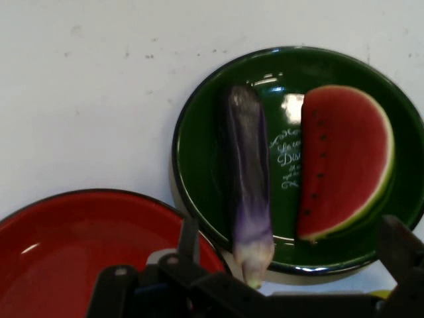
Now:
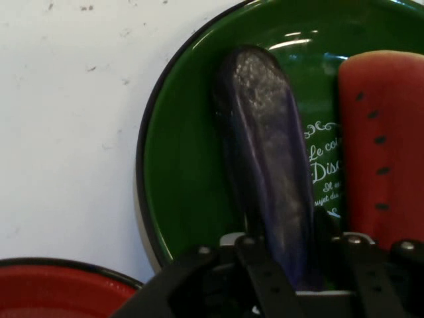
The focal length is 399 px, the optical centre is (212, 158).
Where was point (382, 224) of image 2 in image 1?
[319, 186]
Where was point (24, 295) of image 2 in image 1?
[103, 210]
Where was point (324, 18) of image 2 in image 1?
[296, 66]
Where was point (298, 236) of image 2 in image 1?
[260, 179]
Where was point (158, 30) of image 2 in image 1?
[192, 71]
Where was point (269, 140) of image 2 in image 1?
[249, 127]
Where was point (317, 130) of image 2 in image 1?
[288, 134]
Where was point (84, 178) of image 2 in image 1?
[140, 155]
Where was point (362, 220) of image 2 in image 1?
[308, 185]
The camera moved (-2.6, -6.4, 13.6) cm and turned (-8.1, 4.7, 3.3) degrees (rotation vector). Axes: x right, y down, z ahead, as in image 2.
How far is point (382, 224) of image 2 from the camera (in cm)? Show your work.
In image 1: (319, 186)
Lens distortion: small
Without the rotation = (319, 186) rotated by (8.1, -4.7, -3.3) degrees = (284, 124)
Disparity in y = 124 − 224 = -100 px
Pixels from centre = 124 − 158 = -34 px
Depth = (focal length × move down − pixels from centre × move ahead) ÷ disparity = (399 × (-6.4) − (-34) × 13.6) ÷ (-100) = (-2553.6 − (-462.4)) ÷ (-100) = -2091.2 ÷ (-100) = 20.9 cm
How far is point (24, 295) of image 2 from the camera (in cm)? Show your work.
In image 1: (103, 210)
Lens distortion: small
Without the rotation = (103, 210) rotated by (8.1, -4.7, -3.3) degrees = (70, 161)
Disparity in y = 161 − 295 = -134 px
Pixels from centre = 161 − 158 = 3 px
Depth = (focal length × move down − pixels from centre × move ahead) ÷ disparity = (399 × (-6.4) − 3 × 13.6) ÷ (-134) = (-2553.6 − 40.8) ÷ (-134) = -2594.4 ÷ (-134) = 19.4 cm
